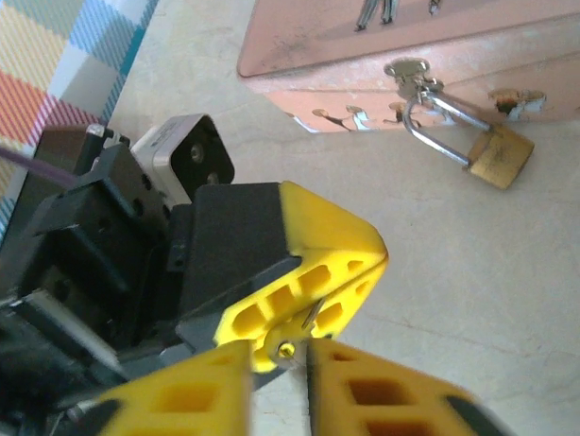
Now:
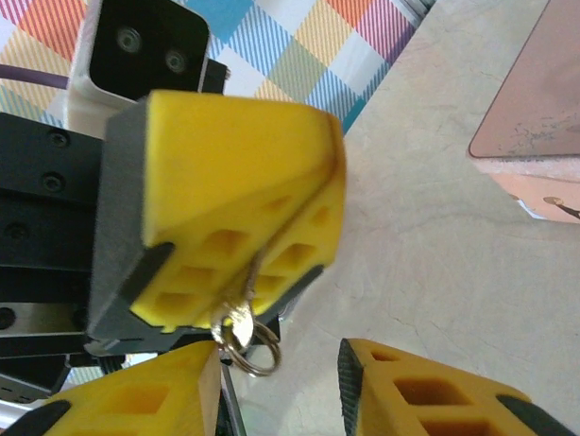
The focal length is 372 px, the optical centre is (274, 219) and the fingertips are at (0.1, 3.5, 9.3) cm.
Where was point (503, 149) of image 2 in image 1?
[267, 65]
